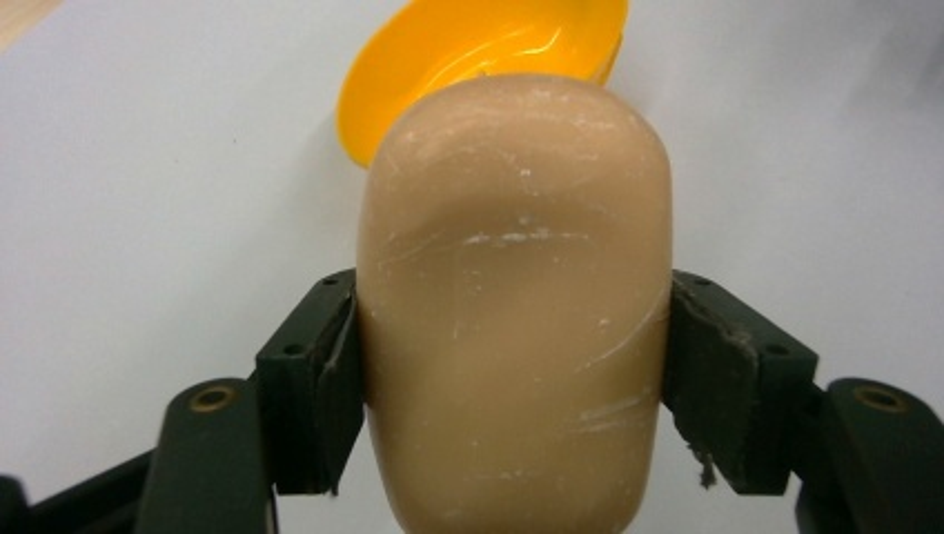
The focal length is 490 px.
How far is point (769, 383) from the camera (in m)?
0.068
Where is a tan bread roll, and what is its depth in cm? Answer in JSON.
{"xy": [515, 239], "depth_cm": 7.5}
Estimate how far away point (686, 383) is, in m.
0.085
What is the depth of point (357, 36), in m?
0.258
